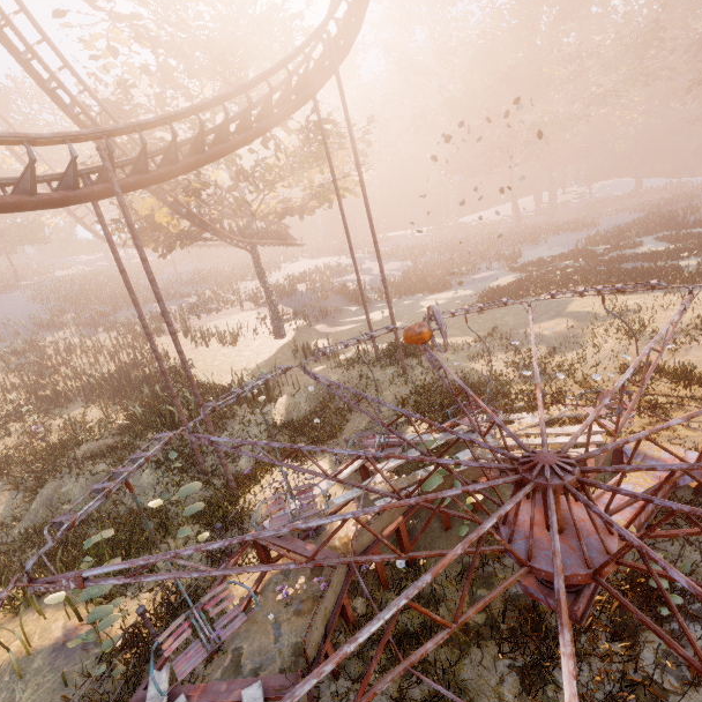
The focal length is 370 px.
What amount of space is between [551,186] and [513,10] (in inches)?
942

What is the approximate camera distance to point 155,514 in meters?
11.5

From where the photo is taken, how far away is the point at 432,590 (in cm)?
632

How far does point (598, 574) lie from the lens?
340cm

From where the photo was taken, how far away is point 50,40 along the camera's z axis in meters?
13.7

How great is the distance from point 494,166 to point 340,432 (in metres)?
50.9

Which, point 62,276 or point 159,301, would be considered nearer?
point 159,301

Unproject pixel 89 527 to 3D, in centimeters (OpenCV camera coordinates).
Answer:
(-811, 546, 1171)

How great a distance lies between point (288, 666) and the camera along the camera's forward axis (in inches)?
236

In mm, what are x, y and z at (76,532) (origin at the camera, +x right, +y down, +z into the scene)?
(-8188, 5429, 11281)

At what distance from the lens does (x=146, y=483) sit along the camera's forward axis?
40.9ft

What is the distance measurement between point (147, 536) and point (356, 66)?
5850 centimetres

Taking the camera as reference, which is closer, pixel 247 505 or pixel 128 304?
pixel 247 505

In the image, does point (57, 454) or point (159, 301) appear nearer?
point (159, 301)

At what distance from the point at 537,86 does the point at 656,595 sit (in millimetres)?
58175

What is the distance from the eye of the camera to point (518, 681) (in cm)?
486

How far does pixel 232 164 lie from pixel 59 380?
54.5 feet

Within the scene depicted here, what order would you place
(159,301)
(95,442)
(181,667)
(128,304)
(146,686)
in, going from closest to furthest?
(181,667), (146,686), (159,301), (95,442), (128,304)

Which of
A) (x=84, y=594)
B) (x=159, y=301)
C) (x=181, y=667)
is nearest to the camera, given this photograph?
(x=181, y=667)

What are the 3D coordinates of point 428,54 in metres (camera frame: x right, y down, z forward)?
(13.19, -50.00, 61.45)

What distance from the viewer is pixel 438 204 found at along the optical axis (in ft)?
211

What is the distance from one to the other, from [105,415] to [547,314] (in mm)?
22210

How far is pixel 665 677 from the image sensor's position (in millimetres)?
4560
